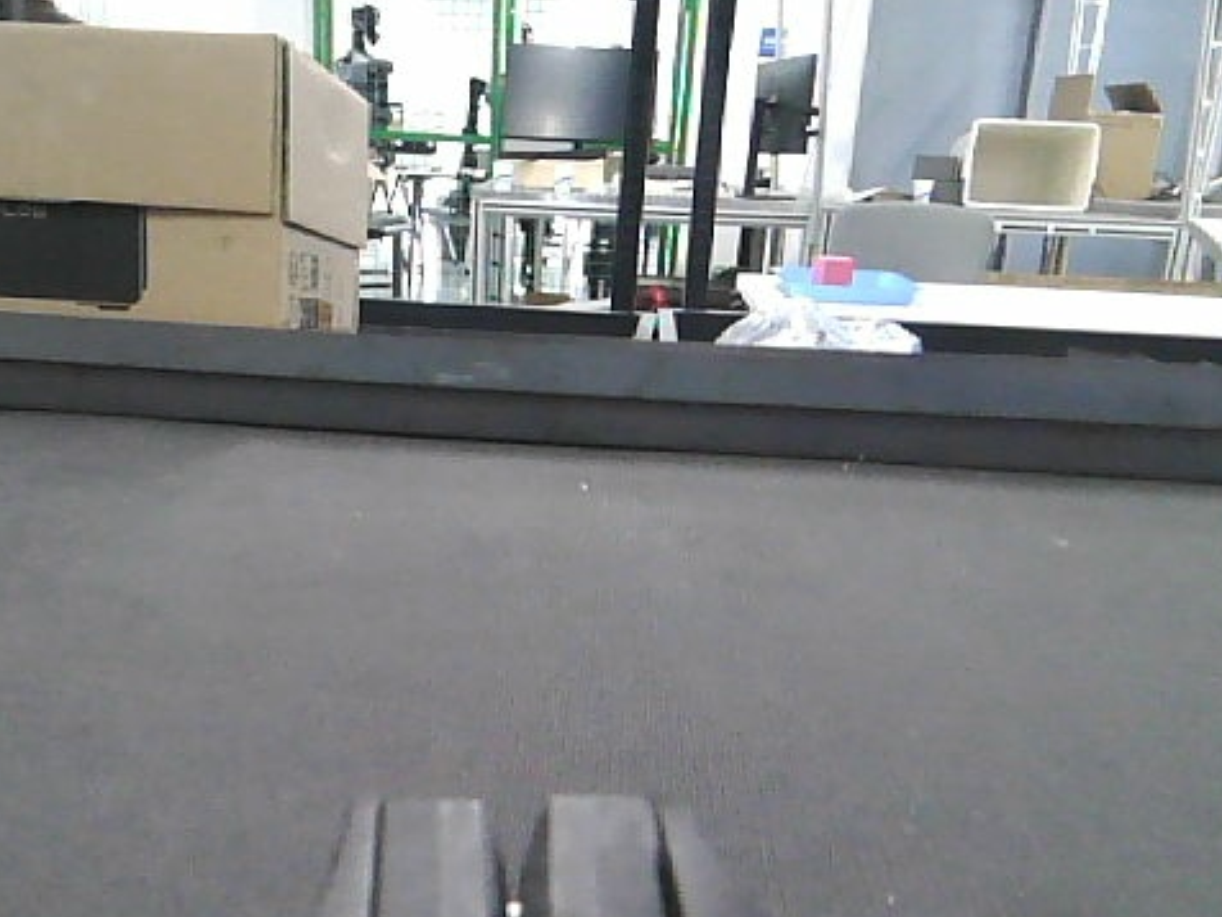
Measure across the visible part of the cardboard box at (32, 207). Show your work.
Physical size: about 20.7 cm
Edge pixels: (28, 309), (41, 29)
Size in the image = sqrt((41 - 28)^2 + (309 - 29)^2) = 280 px
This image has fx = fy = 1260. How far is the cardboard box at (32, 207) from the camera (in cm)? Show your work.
Depth = focal length * physical size / size in the image = 1260 * 20.7 / 280 = 93.2 cm
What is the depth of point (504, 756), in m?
0.493
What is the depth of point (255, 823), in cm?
44.3
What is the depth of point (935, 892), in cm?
41.3
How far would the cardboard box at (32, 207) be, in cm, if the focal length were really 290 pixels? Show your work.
Depth = focal length * physical size / size in the image = 290 * 20.7 / 280 = 21.4 cm
